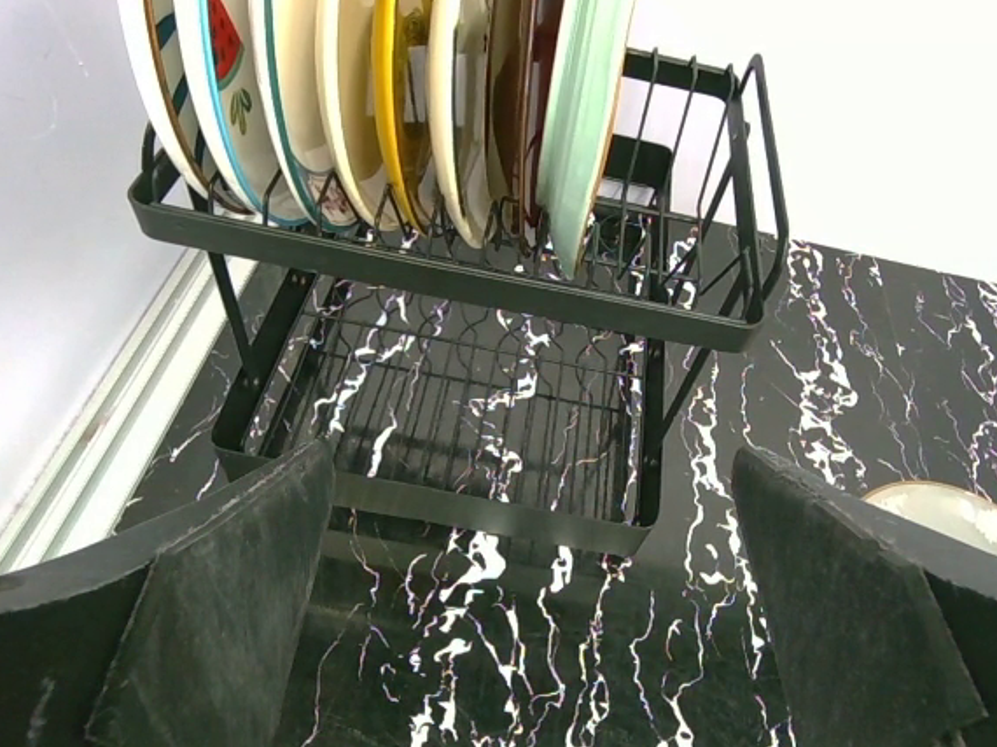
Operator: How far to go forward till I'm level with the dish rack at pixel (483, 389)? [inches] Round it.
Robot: 10 inches.
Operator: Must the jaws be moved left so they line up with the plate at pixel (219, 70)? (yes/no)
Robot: Yes.
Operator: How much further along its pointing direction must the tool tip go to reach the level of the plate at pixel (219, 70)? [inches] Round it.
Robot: 6 inches.
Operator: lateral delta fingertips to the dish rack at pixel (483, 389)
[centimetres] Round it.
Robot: Left: 5 centimetres.
